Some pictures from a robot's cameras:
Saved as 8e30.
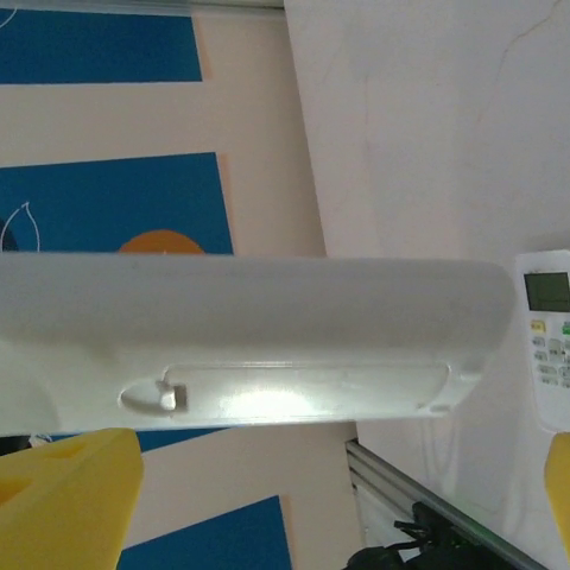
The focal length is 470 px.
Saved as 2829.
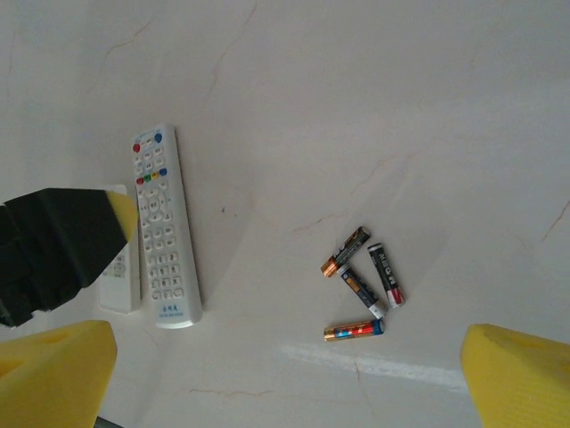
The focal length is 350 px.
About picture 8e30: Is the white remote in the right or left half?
right
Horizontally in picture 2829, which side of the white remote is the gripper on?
right
